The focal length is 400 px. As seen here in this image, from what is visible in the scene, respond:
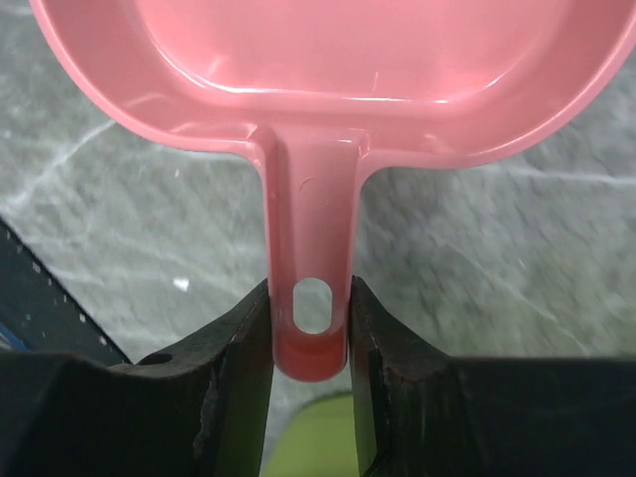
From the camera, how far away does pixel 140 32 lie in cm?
11.5

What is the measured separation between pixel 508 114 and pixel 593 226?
4.43 inches

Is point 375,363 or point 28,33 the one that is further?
point 28,33

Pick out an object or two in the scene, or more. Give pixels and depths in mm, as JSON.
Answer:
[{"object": "pink dustpan", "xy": [329, 59], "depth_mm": 115}]

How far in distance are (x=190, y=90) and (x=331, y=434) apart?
0.690 feet

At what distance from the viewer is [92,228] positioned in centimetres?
21.0

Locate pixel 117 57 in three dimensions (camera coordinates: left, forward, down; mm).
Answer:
(55, 109, -50)

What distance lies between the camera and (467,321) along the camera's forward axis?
21.9 cm

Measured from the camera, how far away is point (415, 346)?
8.3 cm

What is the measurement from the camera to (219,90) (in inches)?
4.78

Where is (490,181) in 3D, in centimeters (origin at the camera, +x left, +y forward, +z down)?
(-7.7, 17.3, -2.5)

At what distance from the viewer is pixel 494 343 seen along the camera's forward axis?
226 millimetres

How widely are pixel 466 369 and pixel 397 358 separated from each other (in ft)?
0.145

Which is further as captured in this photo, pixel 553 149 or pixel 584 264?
pixel 584 264

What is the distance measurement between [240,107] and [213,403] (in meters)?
0.086

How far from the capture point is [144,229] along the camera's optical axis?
20.7 centimetres

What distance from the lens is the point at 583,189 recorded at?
17.0 cm

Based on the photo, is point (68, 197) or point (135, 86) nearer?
point (135, 86)
